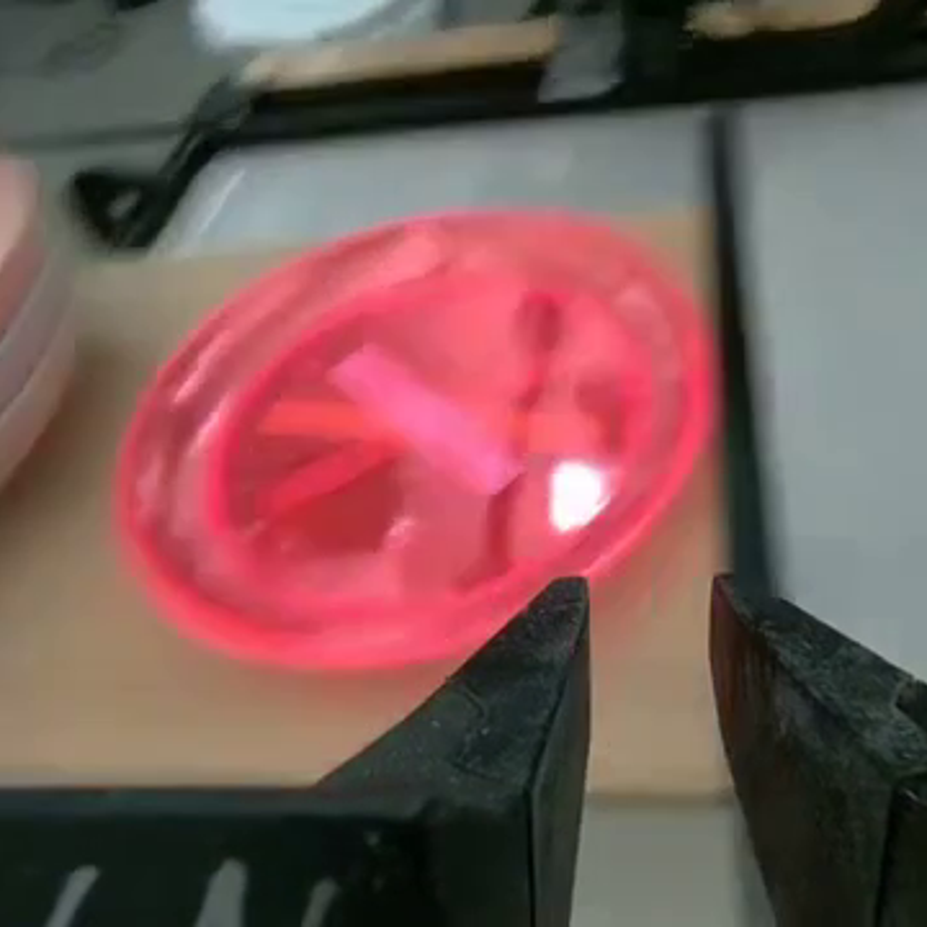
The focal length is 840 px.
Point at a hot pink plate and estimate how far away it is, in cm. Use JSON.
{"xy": [418, 439], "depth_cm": 23.5}
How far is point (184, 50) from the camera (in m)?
2.75
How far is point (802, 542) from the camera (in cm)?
36.8
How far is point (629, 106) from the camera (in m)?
0.62
